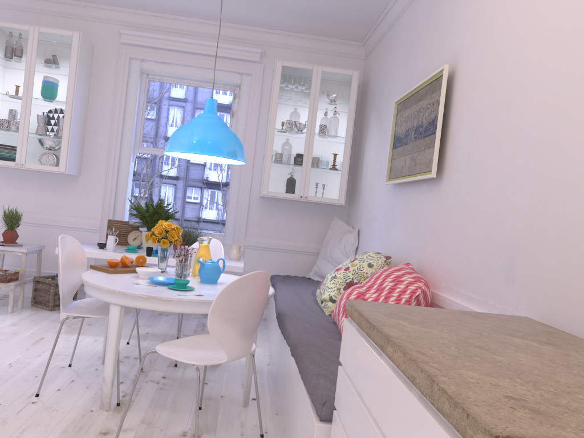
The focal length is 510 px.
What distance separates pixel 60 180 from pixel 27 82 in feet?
3.16

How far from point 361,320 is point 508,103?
1277 millimetres

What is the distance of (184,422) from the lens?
2.56 metres

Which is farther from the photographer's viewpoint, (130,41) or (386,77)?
(130,41)

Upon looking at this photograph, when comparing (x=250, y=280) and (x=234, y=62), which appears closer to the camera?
(x=250, y=280)

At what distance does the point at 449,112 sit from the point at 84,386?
2.59 m

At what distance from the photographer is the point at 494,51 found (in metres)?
2.36

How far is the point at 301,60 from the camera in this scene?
5.23m

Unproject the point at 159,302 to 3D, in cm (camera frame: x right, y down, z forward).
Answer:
(-66, 42, 252)

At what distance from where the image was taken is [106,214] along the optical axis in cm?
508

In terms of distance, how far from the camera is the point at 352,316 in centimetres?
162

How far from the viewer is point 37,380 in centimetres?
289

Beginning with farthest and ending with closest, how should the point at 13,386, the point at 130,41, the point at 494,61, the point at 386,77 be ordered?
the point at 130,41
the point at 386,77
the point at 13,386
the point at 494,61

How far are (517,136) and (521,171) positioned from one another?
165 millimetres

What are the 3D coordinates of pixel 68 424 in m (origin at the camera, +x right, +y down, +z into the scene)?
(-1.06, 0.97, 2.40)

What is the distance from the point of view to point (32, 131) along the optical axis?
4.62 metres

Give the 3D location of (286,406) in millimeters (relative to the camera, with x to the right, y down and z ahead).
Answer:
(-32, 995, 2686)

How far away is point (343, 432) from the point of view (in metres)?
1.57

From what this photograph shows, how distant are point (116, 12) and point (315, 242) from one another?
10.0 feet

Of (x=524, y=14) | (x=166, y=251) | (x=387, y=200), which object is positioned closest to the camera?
(x=524, y=14)

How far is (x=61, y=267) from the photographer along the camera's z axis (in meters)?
2.89

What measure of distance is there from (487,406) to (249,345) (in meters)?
1.59

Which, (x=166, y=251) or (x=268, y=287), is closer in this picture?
(x=268, y=287)
